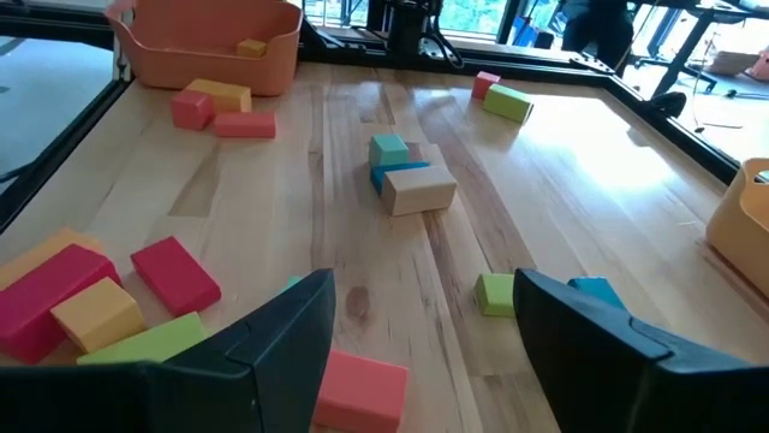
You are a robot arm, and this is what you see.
[request] Treated as a south-up map, would the red block at 183,284 lie to the north of the tan block at 417,190? Return JSON.
[reply] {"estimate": "yes"}
[request] Would rotating the camera to the left push the red block at 183,284 further from the centre of view? Return JSON.
[reply] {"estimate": "no"}
[request] Which direction, right or left from the camera's perspective, does the red block at 183,284 travel if someone pushes it directly toward the tan block at 417,190? Return JSON.
[reply] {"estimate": "right"}
[request] Which of the red block at 183,284 or the tan block at 417,190 has the larger y coordinate if y increases downward in the image? Return JSON.
[reply] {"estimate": "the red block"}
